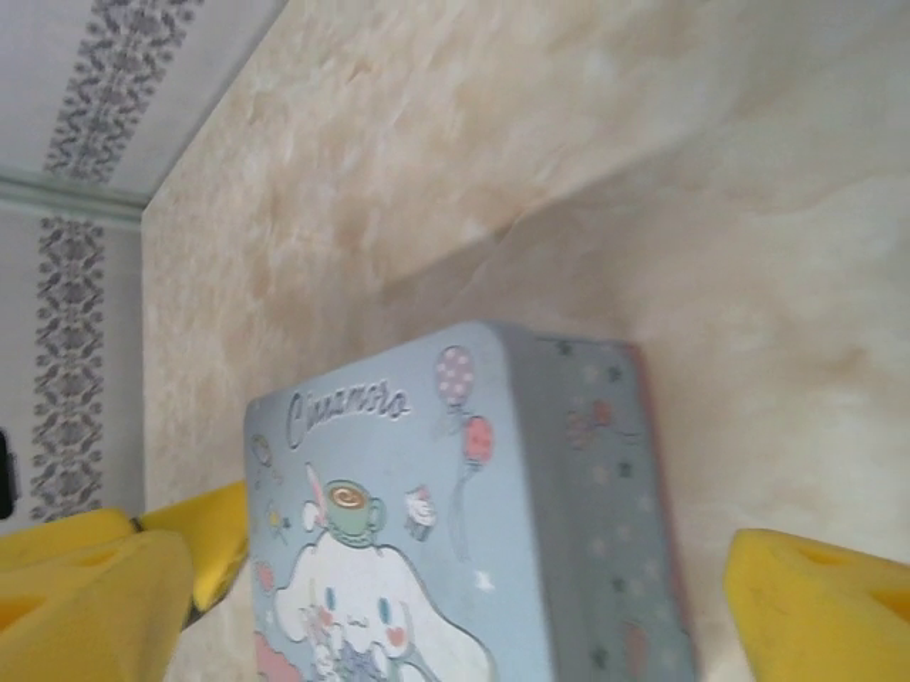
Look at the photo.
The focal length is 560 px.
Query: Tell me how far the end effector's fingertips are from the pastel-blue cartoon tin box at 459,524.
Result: Around 6.2 cm.
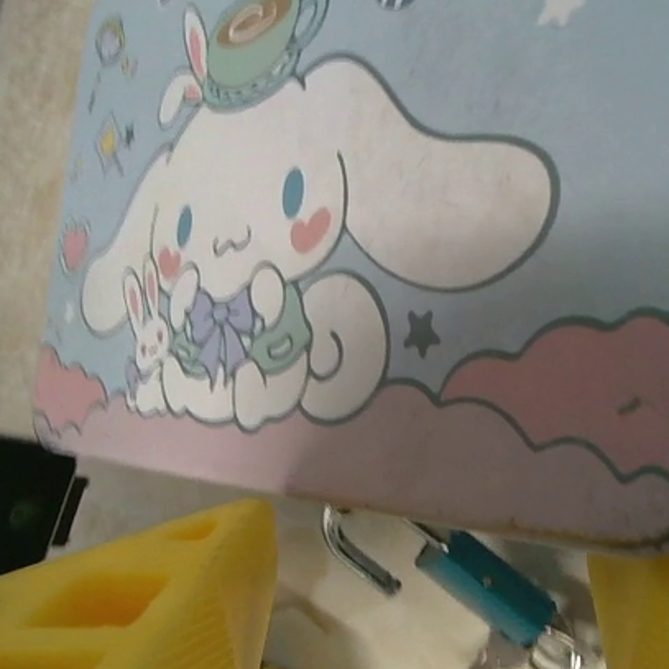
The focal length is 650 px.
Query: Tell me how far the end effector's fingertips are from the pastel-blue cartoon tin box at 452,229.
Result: Around 4.5 cm.
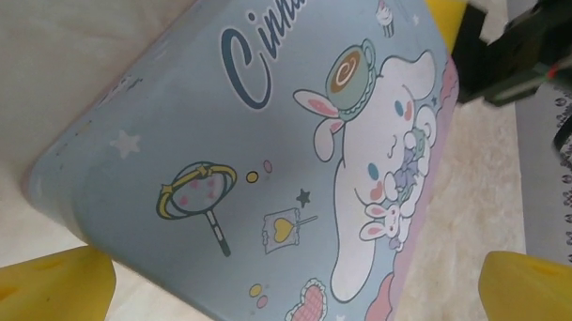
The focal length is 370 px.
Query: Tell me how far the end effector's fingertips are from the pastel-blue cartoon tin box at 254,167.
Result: Around 2.9 cm.
